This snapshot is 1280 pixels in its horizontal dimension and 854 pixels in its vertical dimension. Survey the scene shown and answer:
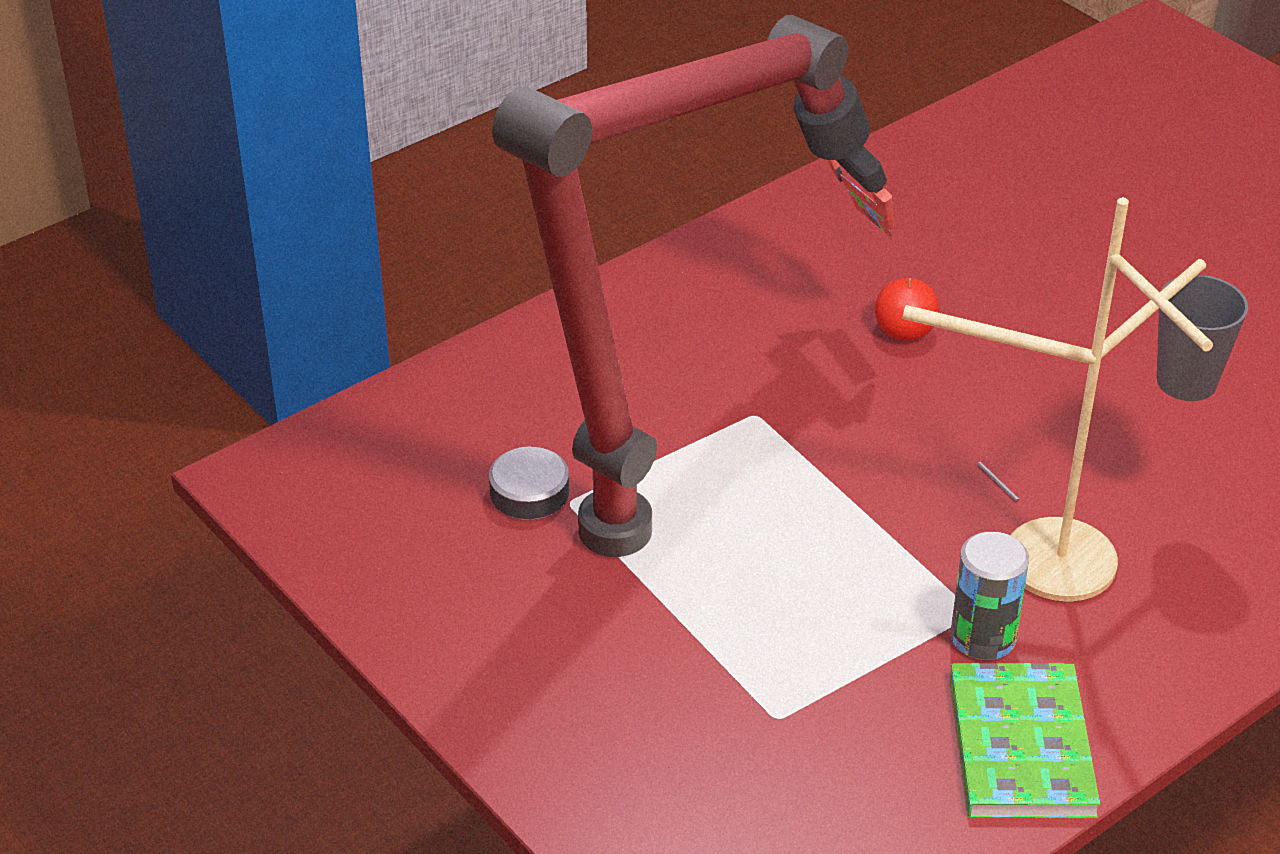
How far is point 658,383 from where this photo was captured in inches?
102.76

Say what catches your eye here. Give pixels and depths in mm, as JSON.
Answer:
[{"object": "card", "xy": [865, 205], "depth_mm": 2563}, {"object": "can", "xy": [989, 595], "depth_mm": 2228}]

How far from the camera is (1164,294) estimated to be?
2.255 metres

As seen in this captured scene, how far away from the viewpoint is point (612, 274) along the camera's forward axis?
2759 millimetres

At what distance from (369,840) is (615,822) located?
1.072 meters

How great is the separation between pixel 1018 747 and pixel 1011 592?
0.150m

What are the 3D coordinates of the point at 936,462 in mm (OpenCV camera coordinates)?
(324, 39, 2512)

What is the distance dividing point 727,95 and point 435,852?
1.327 m

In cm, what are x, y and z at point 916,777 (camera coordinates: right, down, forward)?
(26.2, 33.3, 218.4)

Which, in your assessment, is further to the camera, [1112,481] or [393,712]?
[1112,481]

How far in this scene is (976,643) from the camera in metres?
2.276

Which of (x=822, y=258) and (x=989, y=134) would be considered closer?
(x=822, y=258)

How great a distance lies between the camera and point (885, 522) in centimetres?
244.2

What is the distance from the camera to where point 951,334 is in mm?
2676

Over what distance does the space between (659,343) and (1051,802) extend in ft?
2.550

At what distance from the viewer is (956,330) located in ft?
7.295

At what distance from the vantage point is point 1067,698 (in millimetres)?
2232
